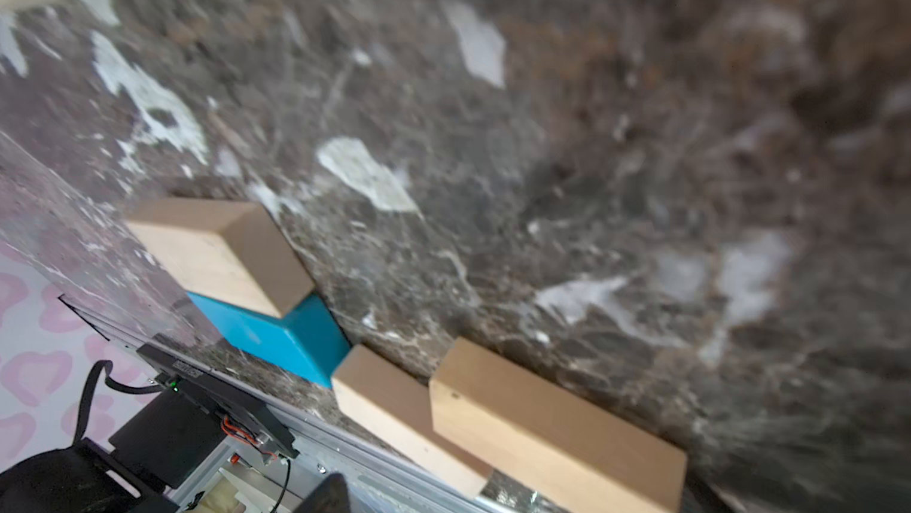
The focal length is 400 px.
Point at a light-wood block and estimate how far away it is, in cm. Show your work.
Location: (566, 448)
Edge pixels: (430, 381), (678, 509)
Apparent size = √((678 − 430)² + (509 − 381)²) = 279 px
Real size ≈ 5.9 cm
Depth = focal length × real size / apparent size = 400 × 5.9 / 279 = 8.5 cm
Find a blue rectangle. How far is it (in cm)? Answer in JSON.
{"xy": [302, 343], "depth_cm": 12.5}
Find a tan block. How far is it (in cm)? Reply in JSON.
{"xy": [219, 243], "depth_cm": 10.2}
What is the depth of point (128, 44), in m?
0.09
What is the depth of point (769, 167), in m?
0.05
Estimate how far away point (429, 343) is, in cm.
11.6
